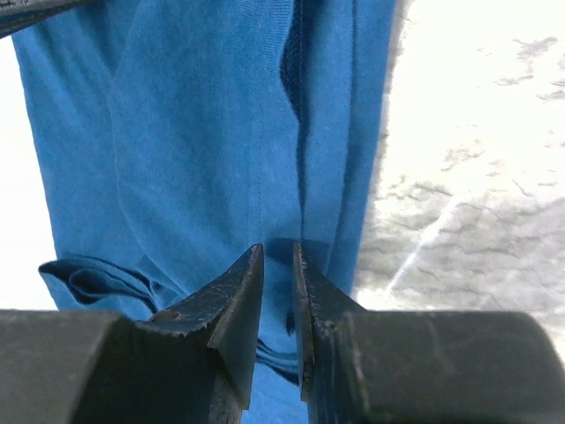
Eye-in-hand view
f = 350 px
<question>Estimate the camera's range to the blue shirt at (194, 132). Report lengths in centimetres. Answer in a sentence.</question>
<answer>The range from the camera to the blue shirt at (194, 132) is 14.8 cm.</answer>
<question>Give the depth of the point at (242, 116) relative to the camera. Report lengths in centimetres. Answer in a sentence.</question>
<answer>Seen from the camera, the point at (242, 116) lies at a depth of 14.2 cm.</answer>
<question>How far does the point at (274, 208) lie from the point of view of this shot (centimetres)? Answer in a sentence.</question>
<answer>The estimated depth of the point at (274, 208) from the camera is 14.7 cm.</answer>
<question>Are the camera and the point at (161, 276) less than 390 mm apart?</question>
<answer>Yes</answer>
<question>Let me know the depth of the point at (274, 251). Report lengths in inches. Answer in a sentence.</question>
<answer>The point at (274, 251) lies at roughly 6.1 in from the camera.</answer>
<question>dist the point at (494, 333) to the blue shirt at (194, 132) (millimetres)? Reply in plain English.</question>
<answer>Straight-line distance, the point at (494, 333) to the blue shirt at (194, 132): 138 mm.</answer>
